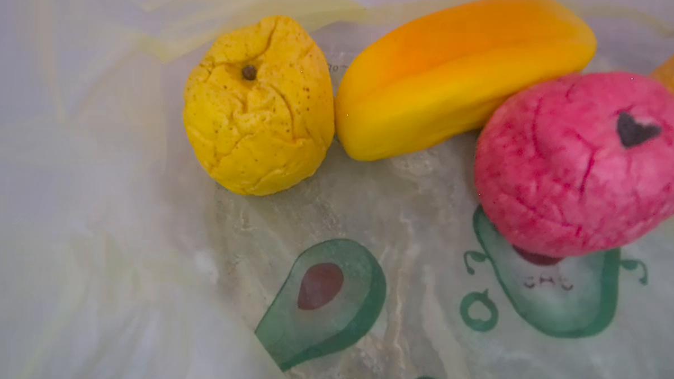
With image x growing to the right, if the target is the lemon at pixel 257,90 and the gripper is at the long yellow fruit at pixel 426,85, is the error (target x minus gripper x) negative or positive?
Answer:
Negative.
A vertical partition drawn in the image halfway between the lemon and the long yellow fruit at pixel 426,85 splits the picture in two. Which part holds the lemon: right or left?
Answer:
Left.
